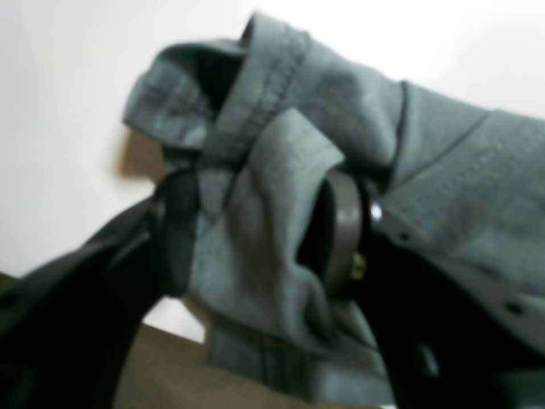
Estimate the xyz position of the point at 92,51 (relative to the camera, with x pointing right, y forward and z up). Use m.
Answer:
(-0.066, 0.110, 0.056)

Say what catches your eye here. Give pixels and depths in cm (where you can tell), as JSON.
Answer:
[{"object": "table", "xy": [0, 113], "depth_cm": 11.0}, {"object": "t-shirt", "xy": [454, 188]}]

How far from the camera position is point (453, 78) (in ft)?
0.40

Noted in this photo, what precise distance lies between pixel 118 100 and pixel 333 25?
3.34 inches

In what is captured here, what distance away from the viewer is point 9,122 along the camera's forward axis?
4.37 inches

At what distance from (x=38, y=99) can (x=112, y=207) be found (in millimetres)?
48

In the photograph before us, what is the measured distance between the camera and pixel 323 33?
116 mm

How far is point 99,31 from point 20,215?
0.08m

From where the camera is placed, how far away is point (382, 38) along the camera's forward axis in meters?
0.12

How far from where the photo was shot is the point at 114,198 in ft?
0.39

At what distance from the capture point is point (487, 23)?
121 millimetres

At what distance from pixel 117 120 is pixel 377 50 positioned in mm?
102

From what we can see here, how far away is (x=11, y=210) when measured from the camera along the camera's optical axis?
4.57 inches

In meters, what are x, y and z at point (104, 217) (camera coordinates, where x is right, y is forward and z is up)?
(-0.068, 0.120, -0.005)

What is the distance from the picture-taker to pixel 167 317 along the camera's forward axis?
126 mm
